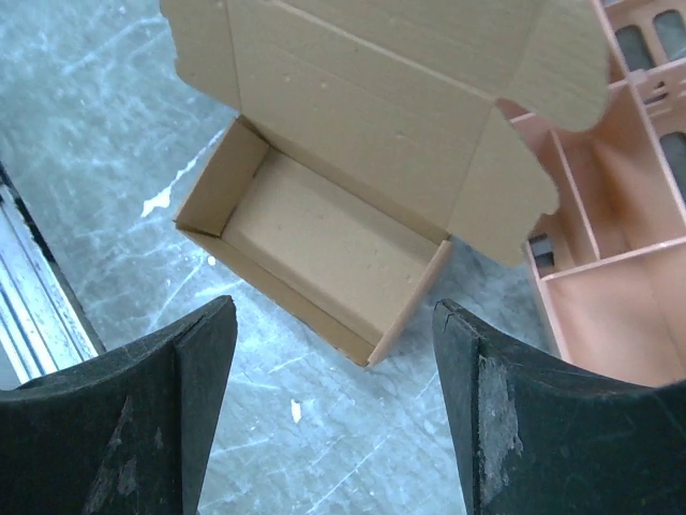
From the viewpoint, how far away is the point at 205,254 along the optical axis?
362mm

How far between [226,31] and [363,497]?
32.5cm

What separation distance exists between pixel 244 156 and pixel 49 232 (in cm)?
24.2

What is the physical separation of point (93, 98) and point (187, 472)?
439 mm

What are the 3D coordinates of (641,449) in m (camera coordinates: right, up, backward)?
(0.032, -0.022, -0.046)

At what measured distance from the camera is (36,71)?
45.1 centimetres

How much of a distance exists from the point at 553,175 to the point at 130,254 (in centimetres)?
35.5

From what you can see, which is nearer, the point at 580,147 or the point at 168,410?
the point at 168,410

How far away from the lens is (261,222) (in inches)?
13.68

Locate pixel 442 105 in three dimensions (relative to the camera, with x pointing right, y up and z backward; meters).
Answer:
(0.043, 0.070, -0.199)

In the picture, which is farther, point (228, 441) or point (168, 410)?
point (228, 441)

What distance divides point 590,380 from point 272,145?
30.5 cm

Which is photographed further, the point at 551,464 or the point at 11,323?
the point at 11,323

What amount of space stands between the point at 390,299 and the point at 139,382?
23.7 cm

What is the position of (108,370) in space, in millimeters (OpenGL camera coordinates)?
(-46, -22, -78)

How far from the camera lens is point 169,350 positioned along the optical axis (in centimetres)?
9.9

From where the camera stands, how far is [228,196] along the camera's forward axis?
1.117ft

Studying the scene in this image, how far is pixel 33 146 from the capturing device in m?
0.44

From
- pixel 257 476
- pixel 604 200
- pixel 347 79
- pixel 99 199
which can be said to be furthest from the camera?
pixel 99 199

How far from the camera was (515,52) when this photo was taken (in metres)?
0.16

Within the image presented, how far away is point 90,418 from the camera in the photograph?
0.07m

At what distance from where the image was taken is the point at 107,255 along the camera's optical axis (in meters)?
0.39

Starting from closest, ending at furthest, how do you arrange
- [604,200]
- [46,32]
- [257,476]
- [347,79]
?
[347,79], [604,200], [257,476], [46,32]
